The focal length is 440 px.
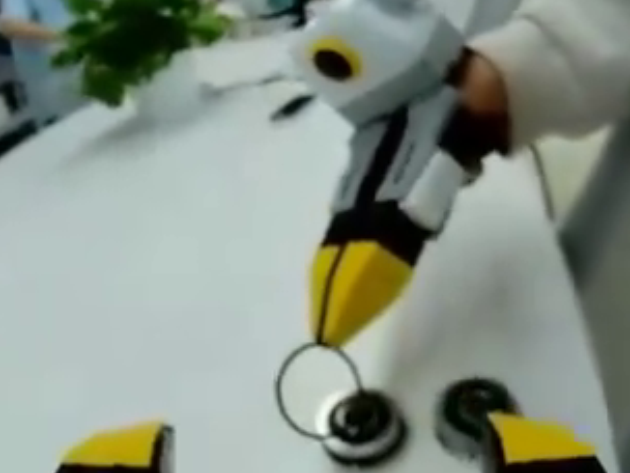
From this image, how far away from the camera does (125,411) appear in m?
0.247

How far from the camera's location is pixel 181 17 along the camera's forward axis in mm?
691

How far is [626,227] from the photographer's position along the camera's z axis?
26.3 cm

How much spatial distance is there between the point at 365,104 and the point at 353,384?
15.7 cm

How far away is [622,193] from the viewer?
0.271 m

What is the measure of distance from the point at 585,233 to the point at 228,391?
288 mm

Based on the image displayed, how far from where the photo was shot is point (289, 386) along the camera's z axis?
24.9 cm

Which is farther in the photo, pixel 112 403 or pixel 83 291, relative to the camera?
pixel 83 291

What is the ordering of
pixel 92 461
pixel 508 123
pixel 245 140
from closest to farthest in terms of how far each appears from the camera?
pixel 92 461 < pixel 508 123 < pixel 245 140

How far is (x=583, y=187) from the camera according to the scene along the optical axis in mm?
309

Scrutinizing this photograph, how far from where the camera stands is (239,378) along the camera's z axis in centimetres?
25.9

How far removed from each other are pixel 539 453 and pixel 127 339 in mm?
295

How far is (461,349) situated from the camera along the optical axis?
248 mm

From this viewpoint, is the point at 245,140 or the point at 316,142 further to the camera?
the point at 245,140

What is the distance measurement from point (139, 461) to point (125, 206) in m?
0.470

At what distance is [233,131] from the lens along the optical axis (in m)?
0.671

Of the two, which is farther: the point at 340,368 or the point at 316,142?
the point at 316,142

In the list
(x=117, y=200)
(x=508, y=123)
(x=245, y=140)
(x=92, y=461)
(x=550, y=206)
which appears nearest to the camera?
(x=92, y=461)

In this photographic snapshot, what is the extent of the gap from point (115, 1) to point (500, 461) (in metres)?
0.874

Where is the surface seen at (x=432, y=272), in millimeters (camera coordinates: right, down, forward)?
(85, 27, 312)

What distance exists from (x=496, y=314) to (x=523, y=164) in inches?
8.85

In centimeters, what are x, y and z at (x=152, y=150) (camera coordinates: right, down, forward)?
(-26.6, -13.9, 67.9)

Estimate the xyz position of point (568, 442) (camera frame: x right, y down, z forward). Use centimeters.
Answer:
(5.9, 4.9, 8.3)
